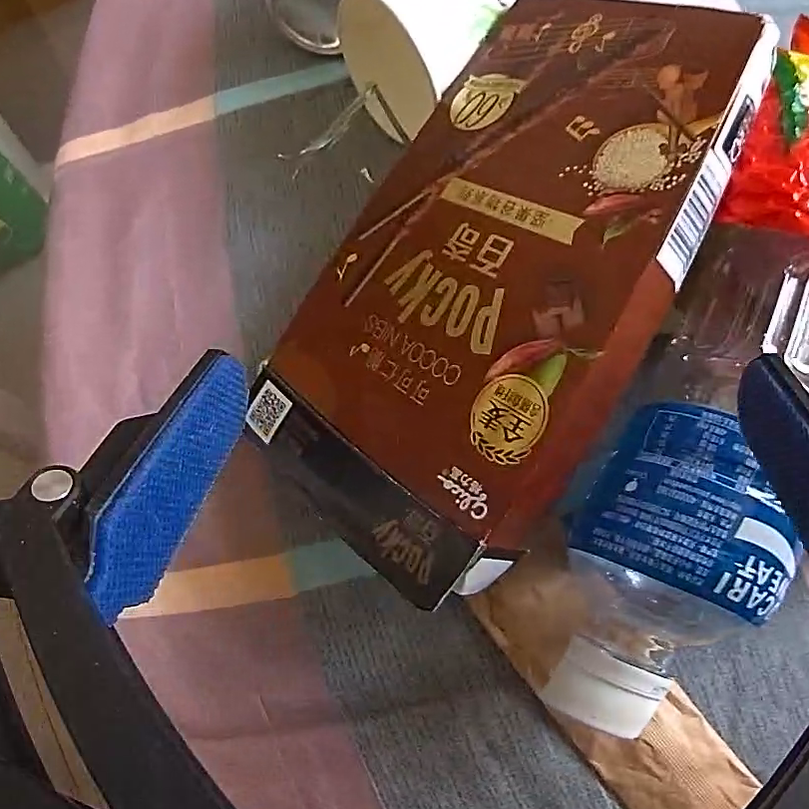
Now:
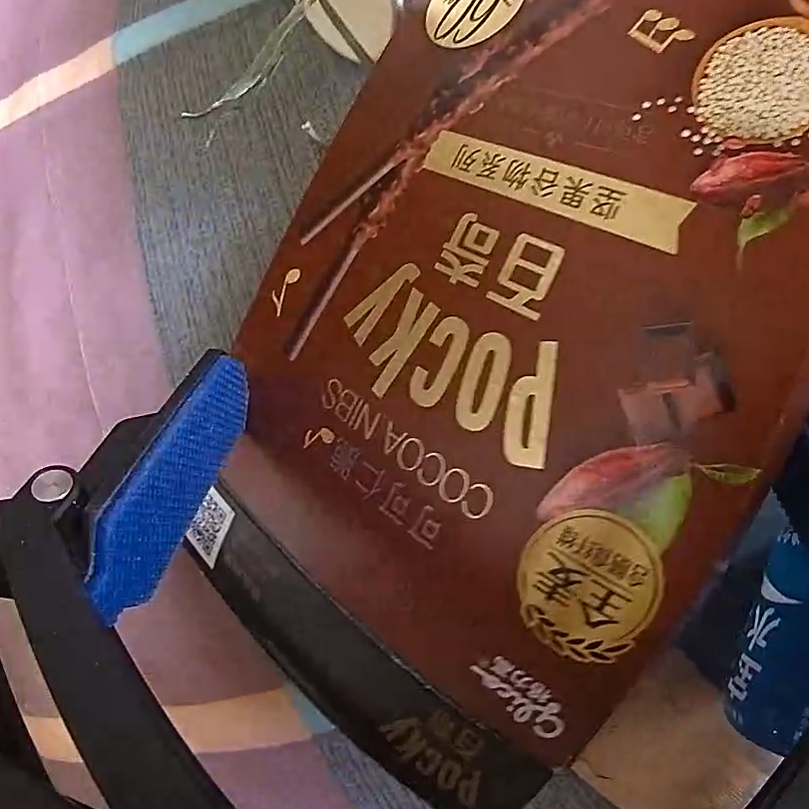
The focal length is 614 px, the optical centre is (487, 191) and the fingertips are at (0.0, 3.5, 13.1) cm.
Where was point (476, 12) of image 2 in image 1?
[480, 109]
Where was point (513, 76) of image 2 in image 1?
[498, 148]
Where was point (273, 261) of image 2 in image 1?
[339, 249]
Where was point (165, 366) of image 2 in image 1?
[240, 316]
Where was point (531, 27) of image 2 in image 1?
[512, 121]
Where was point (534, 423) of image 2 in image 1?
[488, 331]
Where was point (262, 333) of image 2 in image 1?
[327, 291]
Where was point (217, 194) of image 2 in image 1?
[294, 207]
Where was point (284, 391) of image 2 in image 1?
[339, 325]
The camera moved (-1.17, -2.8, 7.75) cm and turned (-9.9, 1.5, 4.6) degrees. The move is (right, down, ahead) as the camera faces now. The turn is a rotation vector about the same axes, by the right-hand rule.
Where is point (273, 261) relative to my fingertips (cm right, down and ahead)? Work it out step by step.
Same point in image 1: (339, 249)
Lens distortion: small
Without the rotation = (339, 249) rotated by (9.9, -1.5, -4.6) degrees = (323, 155)
Parallax in y = 155 - 261 = -106 px
Pixels from centre = 155 - 191 = -36 px
Depth = (focal length * move down - pixels from centre * move ahead) / parallax = (614 * (-2.8) - (-36) * 7.75) / (-106) = (-1719.2 - (-279)) / (-106) = -1440.2 / (-106) = 13.6 cm
Right of the camera ~ -5.0 cm
Down from the camera ~ 1.6 cm
Offset = (right, down, depth) - fingertips = (-5.0, 1.6, 13.6) - (0.0, 3.5, 13.1) = (-5.0, -1.9, 0.5) cm
If I closed now, would that point be between the fingertips? maybe
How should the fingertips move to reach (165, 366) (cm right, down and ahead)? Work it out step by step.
Same point in image 1: (240, 316)
Lens distortion: large, but it mostly cancels out here
Without the rotation = (240, 316) rotated by (9.9, -1.5, -4.6) degrees = (233, 229)
Parallax in y = 229 - 366 = -137 px
Pixels from centre = 229 - 191 = 38 px
Depth = (focal length * move down - pixels from centre * move ahead) / parallax = (614 * (-2.8) - 38 * 7.75) / (-137) = (-1719.2 - 294.5) / (-137) = -2013.7 / (-137) = 14.7 cm
Right of the camera ~ -8.8 cm
Down from the camera ~ 4.8 cm
Offset = (right, down, depth) - fingertips = (-8.8, 4.8, 14.7) - (0.0, 3.5, 13.1) = (-8.8, 1.3, 1.6) cm
If I closed now, would that point be between the fingertips? no
